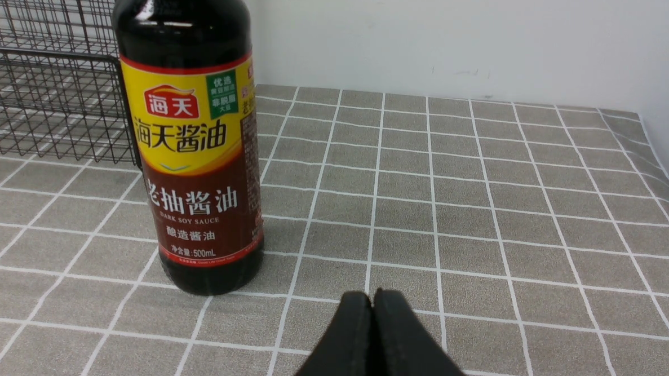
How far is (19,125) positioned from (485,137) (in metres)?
0.457

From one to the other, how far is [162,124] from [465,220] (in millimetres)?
251

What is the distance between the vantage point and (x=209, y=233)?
0.296 m

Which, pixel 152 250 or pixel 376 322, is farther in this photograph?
pixel 152 250

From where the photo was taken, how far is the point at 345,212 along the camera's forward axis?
41.1 cm

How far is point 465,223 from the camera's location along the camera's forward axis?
403mm

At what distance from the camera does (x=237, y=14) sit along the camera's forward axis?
245 mm

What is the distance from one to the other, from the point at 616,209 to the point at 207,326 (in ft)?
1.108

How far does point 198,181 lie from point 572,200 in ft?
1.048

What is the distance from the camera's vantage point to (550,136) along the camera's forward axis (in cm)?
52.2

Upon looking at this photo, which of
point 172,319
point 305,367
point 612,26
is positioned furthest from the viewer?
point 612,26

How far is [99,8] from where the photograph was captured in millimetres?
553

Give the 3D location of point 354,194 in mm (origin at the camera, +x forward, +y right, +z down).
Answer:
(432, 17, 5)

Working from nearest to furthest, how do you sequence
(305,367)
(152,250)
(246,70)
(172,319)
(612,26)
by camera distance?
(305,367) → (246,70) → (172,319) → (152,250) → (612,26)

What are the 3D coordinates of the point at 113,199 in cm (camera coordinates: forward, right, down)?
(41.7, -17.6, 0.9)

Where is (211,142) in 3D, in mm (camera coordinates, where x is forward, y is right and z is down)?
(261, -62, -23)

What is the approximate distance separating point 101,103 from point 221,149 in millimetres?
302

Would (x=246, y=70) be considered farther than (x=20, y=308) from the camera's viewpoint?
No

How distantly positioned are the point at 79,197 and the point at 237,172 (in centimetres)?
20.3

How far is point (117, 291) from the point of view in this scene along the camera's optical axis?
1.101ft

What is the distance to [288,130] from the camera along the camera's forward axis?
519 mm

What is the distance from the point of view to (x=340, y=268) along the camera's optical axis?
0.359 meters

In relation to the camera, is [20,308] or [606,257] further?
[606,257]
